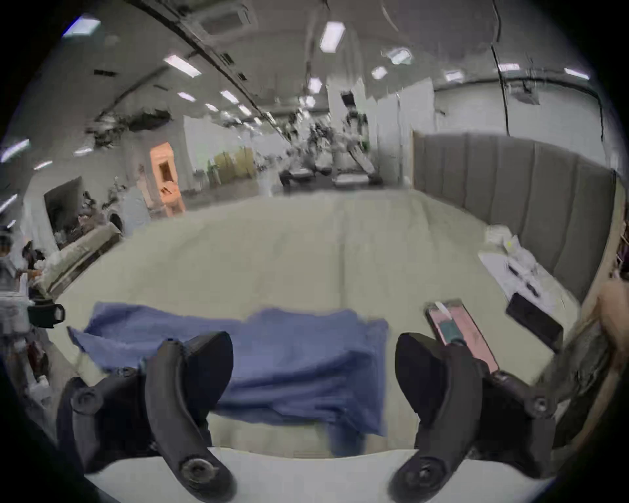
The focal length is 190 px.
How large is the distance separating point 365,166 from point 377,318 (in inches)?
100.36

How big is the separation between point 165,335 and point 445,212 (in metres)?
0.94

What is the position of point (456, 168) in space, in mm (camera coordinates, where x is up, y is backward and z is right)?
(373, -614, 631)

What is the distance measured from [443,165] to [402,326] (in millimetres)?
858

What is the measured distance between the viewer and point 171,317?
0.882ft

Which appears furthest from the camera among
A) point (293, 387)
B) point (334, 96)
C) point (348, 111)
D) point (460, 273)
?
point (334, 96)

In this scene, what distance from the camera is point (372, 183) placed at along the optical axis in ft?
7.68

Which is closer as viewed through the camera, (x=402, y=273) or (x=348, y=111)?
(x=402, y=273)

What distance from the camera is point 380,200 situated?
82.2cm

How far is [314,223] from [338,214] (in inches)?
4.65

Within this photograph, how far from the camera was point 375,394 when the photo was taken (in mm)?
161

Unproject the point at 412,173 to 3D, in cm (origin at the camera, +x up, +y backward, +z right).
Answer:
(50.5, -102.3, 63.1)

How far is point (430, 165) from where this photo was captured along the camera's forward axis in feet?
2.66

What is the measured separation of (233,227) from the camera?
2.209 feet

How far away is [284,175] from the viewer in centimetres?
358.9

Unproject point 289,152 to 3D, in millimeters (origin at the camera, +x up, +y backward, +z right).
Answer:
(2079, -3529, -527)

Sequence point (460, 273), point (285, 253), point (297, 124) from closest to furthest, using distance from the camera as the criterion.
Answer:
1. point (460, 273)
2. point (285, 253)
3. point (297, 124)

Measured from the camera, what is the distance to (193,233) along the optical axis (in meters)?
0.67

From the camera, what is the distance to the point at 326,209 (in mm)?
750

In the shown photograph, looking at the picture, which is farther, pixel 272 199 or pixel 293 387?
pixel 272 199

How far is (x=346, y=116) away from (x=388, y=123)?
1506 mm

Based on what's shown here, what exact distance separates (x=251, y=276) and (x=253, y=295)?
6.5cm

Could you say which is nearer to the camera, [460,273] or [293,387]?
[293,387]
